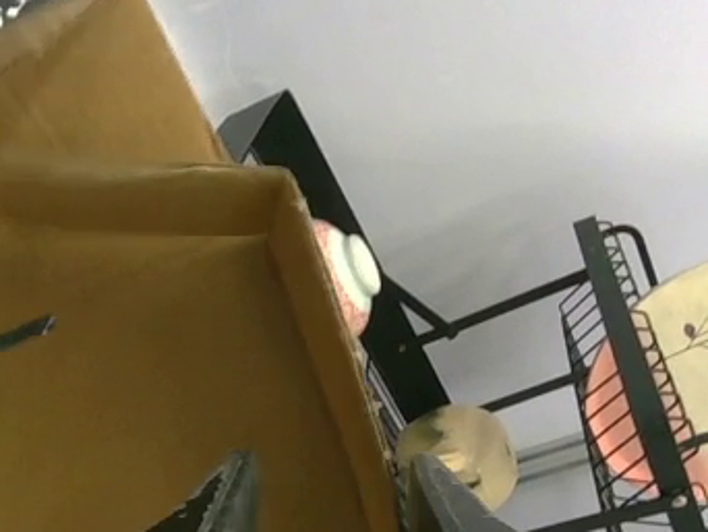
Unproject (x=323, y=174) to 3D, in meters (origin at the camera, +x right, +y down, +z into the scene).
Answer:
(-0.024, -0.071, 0.664)

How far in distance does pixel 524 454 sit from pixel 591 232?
13.41 inches

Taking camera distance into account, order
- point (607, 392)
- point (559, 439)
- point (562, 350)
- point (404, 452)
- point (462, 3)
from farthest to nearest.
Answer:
1. point (559, 439)
2. point (562, 350)
3. point (404, 452)
4. point (462, 3)
5. point (607, 392)

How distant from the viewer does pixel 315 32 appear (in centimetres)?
64.9

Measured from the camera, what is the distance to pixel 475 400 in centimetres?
82.7

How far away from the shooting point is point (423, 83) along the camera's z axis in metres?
0.667

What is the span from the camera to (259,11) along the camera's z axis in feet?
2.112

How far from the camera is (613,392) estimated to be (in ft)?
1.778

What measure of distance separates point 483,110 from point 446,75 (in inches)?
1.69

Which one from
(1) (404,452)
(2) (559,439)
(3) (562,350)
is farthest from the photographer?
(2) (559,439)

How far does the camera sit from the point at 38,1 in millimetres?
504

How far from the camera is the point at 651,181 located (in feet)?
2.297

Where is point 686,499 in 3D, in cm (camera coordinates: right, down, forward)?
(18.4, 12.9, 43.8)

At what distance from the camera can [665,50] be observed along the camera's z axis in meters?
0.640

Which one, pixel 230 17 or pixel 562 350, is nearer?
pixel 230 17

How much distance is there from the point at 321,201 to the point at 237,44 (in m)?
0.139

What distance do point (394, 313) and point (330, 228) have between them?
123 mm

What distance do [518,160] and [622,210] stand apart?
10.4 centimetres

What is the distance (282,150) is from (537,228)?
24.0 centimetres

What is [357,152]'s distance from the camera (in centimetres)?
70.2

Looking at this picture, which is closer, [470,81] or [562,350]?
[470,81]

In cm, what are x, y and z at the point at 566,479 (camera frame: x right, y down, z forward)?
(22.6, 22.7, 84.6)

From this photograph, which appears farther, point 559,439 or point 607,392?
point 559,439
